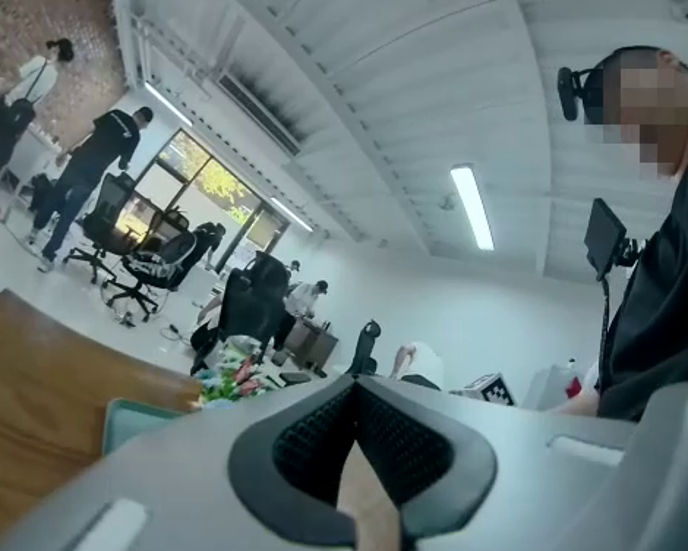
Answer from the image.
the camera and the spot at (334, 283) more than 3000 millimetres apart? yes
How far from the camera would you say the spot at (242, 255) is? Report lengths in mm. 5166 millimetres
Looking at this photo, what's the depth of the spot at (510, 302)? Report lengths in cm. 250.8 centimetres
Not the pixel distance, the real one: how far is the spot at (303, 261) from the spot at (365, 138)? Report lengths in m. 3.691 metres
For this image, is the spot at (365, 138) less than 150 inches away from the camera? yes
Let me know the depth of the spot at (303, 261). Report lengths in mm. 5473 millimetres
